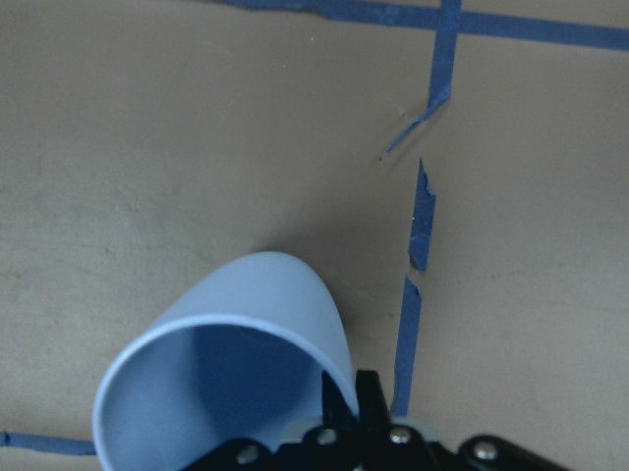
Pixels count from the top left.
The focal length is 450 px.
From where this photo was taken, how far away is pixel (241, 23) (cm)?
21.1 centimetres
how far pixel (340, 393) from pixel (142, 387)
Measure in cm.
6.5 centimetres
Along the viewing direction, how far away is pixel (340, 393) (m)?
0.138 metres
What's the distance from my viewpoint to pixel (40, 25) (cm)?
21.2 centimetres
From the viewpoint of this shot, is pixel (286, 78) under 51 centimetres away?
Yes
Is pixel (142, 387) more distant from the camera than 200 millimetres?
No
